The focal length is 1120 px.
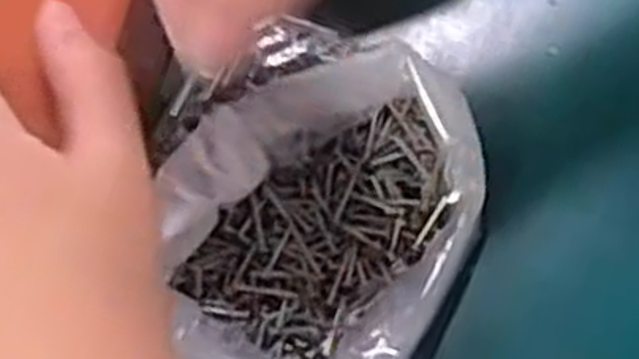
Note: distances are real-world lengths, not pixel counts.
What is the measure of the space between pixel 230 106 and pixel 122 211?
0.077m

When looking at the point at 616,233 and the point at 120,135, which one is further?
the point at 616,233

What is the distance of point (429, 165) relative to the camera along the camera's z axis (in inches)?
13.82

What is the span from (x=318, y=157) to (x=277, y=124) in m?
0.019

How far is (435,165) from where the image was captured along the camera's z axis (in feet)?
1.138

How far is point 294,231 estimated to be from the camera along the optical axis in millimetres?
352

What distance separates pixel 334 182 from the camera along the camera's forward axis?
1.160 ft

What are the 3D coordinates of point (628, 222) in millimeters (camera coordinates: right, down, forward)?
(99, 14, 353)

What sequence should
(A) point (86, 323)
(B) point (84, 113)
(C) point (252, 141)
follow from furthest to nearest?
1. (C) point (252, 141)
2. (B) point (84, 113)
3. (A) point (86, 323)

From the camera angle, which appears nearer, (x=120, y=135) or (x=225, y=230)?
(x=120, y=135)

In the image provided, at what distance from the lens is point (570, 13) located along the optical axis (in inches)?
14.81

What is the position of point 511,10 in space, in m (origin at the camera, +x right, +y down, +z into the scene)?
(0.066, -0.058, 0.380)

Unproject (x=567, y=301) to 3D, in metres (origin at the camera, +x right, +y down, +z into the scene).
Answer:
(0.078, 0.038, 0.347)

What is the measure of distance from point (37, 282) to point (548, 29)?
0.655 feet

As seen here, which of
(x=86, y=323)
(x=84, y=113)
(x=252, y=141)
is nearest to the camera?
(x=86, y=323)

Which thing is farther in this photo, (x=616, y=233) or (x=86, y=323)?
(x=616, y=233)

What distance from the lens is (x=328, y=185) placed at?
13.90 inches

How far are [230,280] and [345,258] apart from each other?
0.117 ft

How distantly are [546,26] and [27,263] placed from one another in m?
0.199

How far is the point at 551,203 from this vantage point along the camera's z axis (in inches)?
14.07

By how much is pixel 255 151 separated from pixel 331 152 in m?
0.026

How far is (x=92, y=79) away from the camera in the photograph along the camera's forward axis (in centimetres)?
28.3

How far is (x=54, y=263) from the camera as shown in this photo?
0.834 feet
